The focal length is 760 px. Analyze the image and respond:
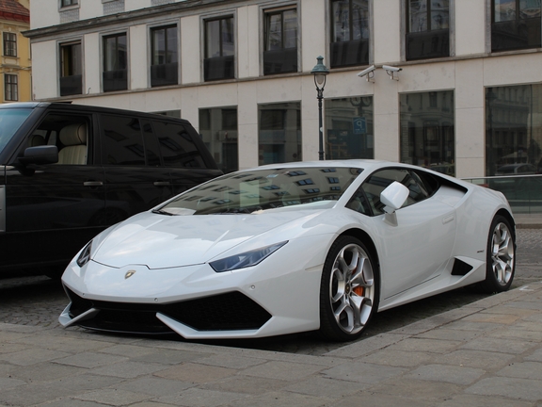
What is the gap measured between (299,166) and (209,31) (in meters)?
23.9

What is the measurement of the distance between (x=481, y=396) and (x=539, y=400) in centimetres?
24

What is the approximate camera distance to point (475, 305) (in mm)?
5477

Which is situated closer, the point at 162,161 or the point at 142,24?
the point at 162,161

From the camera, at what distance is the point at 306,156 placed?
26554mm

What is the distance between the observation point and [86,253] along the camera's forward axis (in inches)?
207

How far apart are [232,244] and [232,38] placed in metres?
24.5

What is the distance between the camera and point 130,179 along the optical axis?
7.23m

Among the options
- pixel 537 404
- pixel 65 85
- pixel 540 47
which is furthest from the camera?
pixel 65 85

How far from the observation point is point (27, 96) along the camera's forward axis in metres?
60.5

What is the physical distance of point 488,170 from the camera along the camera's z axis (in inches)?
921

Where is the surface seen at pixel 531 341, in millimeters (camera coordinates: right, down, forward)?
(1469, 778, 4255)

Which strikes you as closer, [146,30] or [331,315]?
[331,315]

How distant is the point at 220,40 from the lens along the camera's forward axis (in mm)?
28452

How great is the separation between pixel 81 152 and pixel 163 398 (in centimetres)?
424

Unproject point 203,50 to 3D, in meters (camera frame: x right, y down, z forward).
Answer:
(-2.57, -5.84, 28.86)

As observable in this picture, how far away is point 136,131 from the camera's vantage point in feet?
24.9

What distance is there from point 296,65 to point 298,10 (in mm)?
1897

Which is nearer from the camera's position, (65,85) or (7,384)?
(7,384)

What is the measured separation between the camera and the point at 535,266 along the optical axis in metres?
8.77

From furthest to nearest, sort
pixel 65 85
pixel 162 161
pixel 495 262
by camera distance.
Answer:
pixel 65 85 > pixel 162 161 > pixel 495 262

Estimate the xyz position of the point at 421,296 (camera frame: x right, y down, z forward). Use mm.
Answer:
(1076, 665, 5410)

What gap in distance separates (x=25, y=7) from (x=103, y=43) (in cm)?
3360
